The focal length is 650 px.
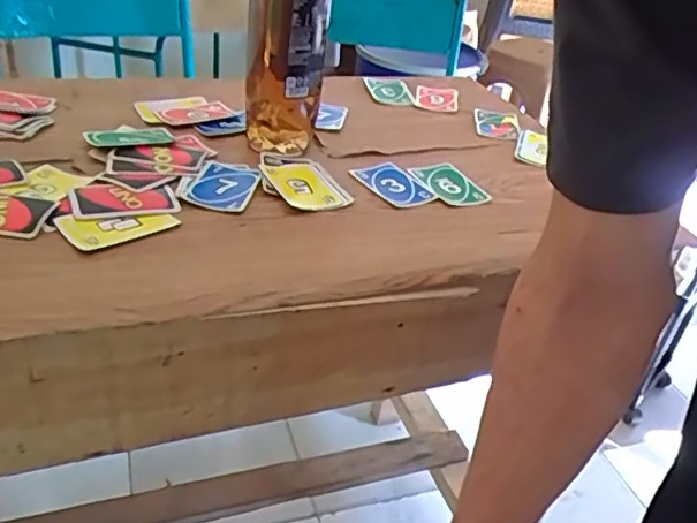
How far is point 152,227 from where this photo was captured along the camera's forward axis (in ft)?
1.765

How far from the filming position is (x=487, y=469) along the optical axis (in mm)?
398

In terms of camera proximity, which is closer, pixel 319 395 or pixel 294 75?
pixel 319 395

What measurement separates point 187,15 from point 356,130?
2.525ft

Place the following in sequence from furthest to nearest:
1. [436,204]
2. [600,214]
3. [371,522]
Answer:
[371,522]
[436,204]
[600,214]

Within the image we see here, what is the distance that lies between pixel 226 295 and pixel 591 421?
0.847ft

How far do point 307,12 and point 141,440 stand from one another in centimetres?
40.7

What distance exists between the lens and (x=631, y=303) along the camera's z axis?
339 mm

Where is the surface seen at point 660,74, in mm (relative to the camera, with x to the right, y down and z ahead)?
(123, -74, 258)

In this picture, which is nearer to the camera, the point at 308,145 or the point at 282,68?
the point at 282,68

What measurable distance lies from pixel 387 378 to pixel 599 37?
38.0cm

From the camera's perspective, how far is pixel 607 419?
1.239ft

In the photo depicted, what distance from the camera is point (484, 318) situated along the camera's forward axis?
1.957ft

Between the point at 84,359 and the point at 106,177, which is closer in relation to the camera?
the point at 84,359

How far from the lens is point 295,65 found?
64.0 centimetres

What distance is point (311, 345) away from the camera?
53.6 cm

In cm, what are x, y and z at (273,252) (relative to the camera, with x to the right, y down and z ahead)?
(-6.0, -0.7, 52.7)

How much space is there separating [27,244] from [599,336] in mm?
406

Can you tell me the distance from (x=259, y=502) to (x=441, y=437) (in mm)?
310

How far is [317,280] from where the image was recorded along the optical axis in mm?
504

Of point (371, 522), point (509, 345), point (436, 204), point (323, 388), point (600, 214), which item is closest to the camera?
point (600, 214)

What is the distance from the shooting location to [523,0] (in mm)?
2433

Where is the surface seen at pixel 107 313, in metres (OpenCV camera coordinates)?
(-0.163, 0.035, 0.441)
